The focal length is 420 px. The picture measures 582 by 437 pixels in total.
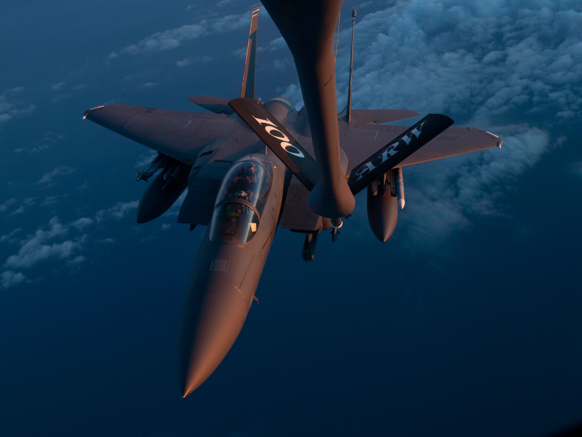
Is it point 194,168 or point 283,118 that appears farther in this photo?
point 283,118

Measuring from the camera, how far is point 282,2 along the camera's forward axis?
148 inches

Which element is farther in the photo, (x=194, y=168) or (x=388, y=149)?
(x=194, y=168)

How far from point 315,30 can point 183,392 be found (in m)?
7.26

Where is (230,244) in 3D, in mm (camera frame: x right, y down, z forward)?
(-1470, 624, 10231)

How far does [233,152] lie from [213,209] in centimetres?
425

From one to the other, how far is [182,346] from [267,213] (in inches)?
161

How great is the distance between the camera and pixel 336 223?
12.6 m

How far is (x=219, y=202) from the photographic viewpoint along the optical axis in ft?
35.3

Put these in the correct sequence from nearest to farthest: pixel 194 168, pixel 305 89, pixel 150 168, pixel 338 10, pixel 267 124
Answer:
pixel 338 10 < pixel 305 89 < pixel 267 124 < pixel 194 168 < pixel 150 168

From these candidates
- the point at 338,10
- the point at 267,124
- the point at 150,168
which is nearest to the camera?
the point at 338,10

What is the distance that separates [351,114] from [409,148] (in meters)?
10.9

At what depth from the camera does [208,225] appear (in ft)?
37.1

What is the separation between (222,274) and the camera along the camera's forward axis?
9.76 meters

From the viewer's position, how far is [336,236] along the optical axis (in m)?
14.5

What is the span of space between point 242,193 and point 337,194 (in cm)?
381

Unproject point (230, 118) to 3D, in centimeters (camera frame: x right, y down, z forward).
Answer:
(-274, -451, 1907)

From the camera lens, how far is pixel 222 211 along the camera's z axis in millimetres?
10531

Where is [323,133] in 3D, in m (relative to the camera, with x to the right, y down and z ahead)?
(0.45, -1.16, 5.75)

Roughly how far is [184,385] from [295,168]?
4918 millimetres

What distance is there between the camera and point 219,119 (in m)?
19.0

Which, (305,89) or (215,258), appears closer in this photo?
(305,89)

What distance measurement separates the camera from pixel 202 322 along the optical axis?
30.0 ft
